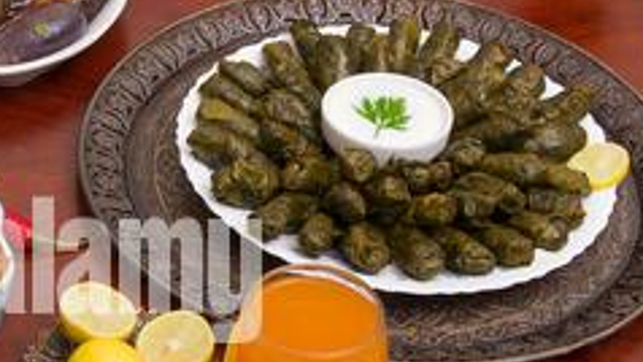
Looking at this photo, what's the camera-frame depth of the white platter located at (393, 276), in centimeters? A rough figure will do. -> 127 cm
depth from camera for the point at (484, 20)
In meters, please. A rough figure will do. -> 1.50 m
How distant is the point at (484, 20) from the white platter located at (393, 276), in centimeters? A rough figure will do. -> 30 cm
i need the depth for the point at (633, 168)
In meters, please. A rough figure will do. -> 1.38 m
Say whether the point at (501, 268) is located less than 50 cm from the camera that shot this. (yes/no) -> No
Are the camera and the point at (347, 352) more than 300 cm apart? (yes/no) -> No
